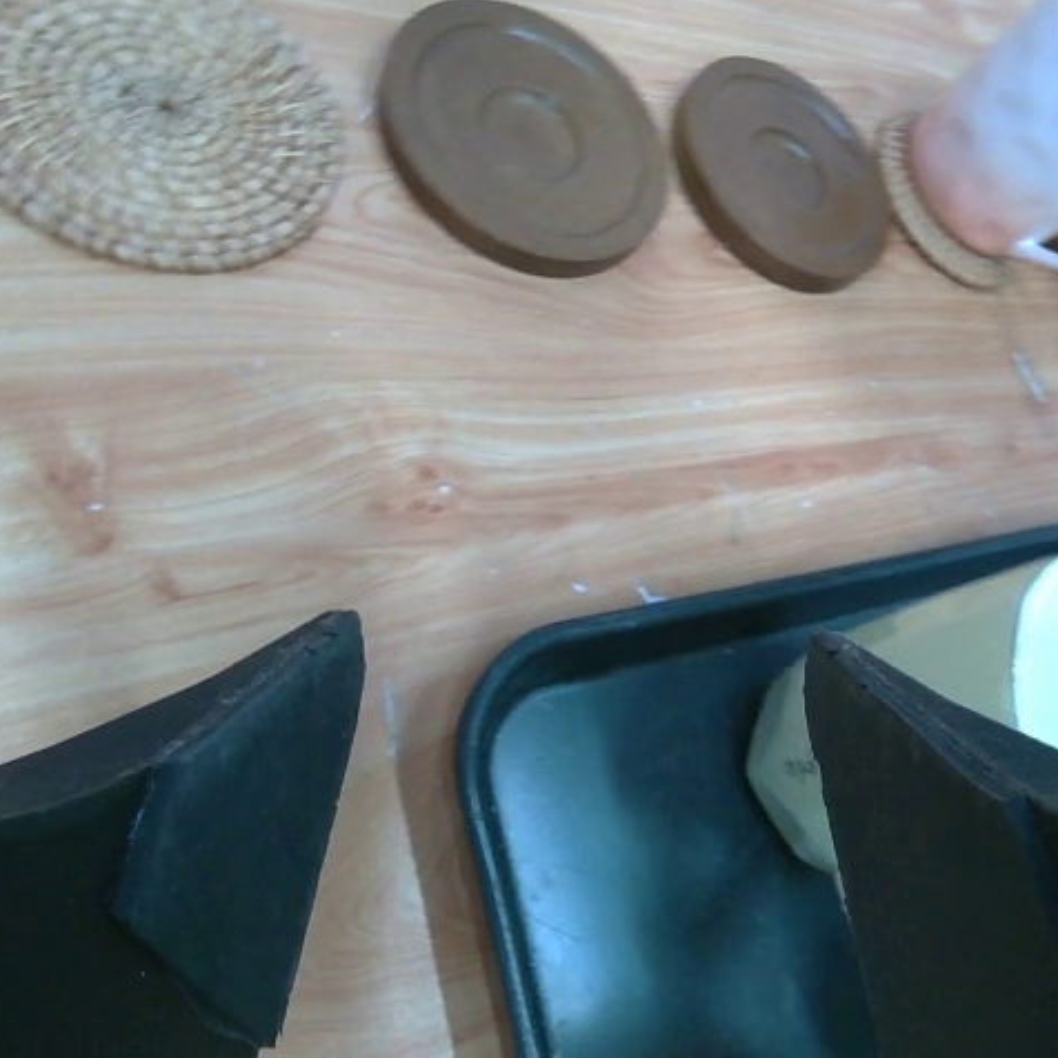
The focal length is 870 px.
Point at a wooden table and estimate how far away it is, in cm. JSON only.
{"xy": [530, 447], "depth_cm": 27.8}
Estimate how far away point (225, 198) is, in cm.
25.0
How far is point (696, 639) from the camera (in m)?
0.273
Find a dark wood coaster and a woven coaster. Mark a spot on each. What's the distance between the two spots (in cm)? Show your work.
Dark wood coaster: pixel (521, 136), depth ≈ 30.5 cm
Woven coaster: pixel (134, 125), depth ≈ 24.5 cm
Gap in the image plane ≈ 10.9 cm
Depth gap = 30.5 - 24.5 = 6.0 cm
Total distance = √(gap in the image plane² + depth gap²) = √(10.9² + 6.0²) = 12.4 cm
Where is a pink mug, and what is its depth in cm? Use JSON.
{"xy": [1027, 130], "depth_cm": 35.5}
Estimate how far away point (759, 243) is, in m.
0.339
